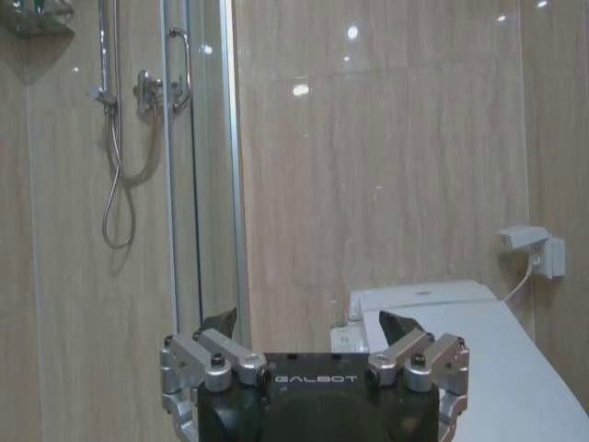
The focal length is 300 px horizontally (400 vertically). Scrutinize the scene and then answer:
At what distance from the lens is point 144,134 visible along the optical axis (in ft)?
3.844

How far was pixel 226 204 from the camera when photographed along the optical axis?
101.9 centimetres

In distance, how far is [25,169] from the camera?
1180 millimetres

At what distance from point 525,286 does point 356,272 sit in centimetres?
57.5

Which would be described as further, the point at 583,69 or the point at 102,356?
the point at 102,356

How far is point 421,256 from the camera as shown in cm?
105.1

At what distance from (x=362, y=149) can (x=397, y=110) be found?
0.555 ft

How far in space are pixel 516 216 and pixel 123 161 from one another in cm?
145.5

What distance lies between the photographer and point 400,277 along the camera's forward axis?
3.458 feet

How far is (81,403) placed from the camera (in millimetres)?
1110

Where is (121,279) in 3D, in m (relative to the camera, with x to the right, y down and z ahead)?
(-0.663, 0.156, 1.146)

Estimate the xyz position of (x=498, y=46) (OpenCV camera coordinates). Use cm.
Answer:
(74.3, -48.8, 107.0)

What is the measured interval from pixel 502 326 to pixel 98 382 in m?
1.333

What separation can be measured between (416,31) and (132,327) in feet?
4.449

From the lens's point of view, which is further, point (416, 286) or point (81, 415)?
point (81, 415)

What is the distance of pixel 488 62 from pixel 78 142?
159.0cm

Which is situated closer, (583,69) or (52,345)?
(583,69)

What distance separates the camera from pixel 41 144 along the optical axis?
3.971 feet

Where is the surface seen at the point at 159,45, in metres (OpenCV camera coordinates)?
(-0.530, -0.530, 1.171)

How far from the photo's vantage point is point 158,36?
1162mm

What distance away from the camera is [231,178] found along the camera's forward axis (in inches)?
41.89
